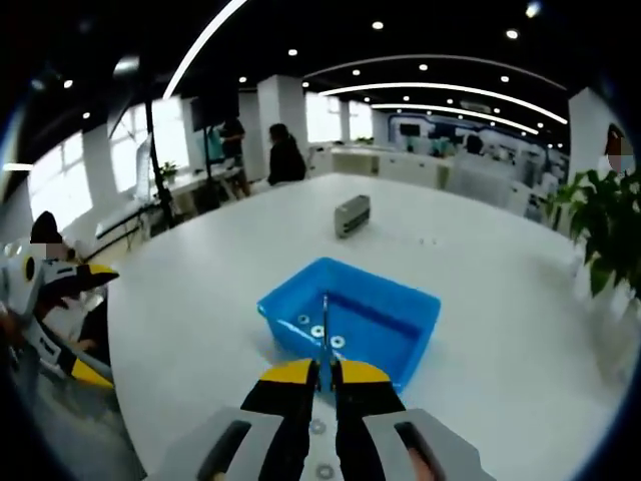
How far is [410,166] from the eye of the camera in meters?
2.21

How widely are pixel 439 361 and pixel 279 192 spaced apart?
2.634ft

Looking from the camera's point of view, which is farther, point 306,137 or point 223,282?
point 306,137

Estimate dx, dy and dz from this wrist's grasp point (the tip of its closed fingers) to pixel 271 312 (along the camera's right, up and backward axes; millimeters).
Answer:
(-62, -2, -101)

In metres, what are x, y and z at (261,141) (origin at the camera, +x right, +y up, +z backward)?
(-1.280, 2.357, -3.821)

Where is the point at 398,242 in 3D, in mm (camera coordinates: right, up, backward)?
(160, 28, -436)

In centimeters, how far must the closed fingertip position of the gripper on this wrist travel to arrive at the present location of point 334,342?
11.3

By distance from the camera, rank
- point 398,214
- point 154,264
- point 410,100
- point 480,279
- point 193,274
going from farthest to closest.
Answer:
point 410,100, point 398,214, point 154,264, point 193,274, point 480,279

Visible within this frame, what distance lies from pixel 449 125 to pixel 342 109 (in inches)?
110.57

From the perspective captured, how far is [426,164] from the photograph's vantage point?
2073mm

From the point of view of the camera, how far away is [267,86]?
2.75 metres

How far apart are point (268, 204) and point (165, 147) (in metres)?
3.63

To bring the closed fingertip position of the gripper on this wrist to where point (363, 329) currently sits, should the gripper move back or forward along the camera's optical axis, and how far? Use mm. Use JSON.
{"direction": "forward", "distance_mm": 121}

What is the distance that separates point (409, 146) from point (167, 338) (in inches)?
210.98

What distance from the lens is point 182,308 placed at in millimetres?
281

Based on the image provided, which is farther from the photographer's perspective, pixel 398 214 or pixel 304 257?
pixel 398 214

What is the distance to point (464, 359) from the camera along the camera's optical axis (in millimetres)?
189

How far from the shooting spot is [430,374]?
183 mm

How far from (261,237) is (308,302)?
250 millimetres

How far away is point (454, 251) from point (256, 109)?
4.57 m

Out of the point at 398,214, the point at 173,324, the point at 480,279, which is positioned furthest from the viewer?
the point at 398,214

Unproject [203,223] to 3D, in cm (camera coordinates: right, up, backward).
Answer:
(-38.2, 10.0, -59.5)

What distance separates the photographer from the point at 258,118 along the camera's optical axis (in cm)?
356.6

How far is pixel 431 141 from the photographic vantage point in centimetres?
402.7

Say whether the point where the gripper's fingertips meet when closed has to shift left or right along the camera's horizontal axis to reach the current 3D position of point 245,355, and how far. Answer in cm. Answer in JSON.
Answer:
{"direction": "left", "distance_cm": 9.5}

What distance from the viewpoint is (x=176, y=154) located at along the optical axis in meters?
2.80
